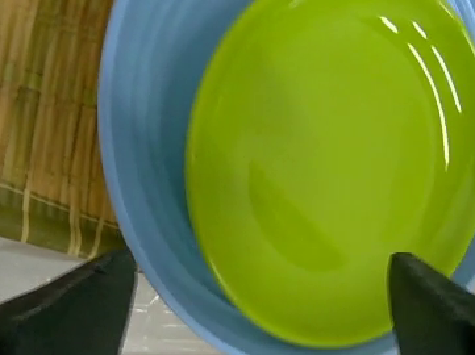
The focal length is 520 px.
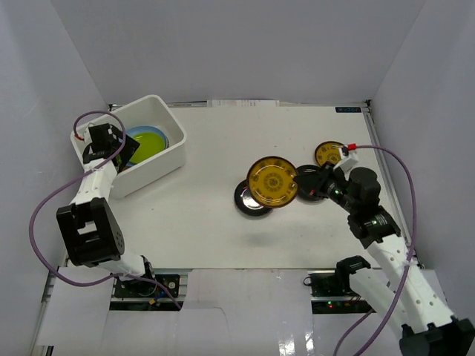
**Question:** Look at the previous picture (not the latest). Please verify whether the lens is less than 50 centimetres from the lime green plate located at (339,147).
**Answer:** Yes

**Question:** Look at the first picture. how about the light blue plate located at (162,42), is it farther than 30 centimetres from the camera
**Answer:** No

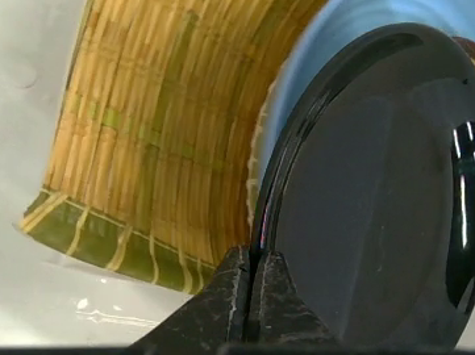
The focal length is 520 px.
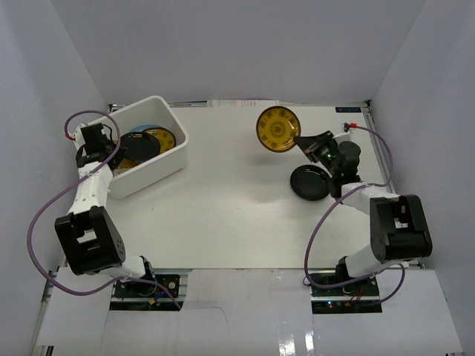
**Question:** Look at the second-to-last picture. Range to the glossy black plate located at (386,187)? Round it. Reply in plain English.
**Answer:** Approximately 20 centimetres.

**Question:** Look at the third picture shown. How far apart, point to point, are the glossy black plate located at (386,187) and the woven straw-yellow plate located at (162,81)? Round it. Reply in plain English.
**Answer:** My estimate is 9 centimetres.

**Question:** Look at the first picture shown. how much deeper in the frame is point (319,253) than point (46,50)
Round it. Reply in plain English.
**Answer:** Looks like 3 centimetres.

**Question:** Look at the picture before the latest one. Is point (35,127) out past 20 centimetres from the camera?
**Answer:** Yes

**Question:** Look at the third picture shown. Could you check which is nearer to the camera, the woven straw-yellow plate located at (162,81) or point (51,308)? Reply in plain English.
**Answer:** Pretty sure it's the woven straw-yellow plate located at (162,81).

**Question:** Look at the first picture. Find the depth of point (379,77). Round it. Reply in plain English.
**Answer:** About 20 centimetres from the camera.

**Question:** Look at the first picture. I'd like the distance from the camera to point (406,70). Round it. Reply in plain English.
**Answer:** I'd estimate 21 centimetres.

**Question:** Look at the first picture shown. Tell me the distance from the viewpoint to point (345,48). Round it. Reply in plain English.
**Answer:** The depth is 20 centimetres.

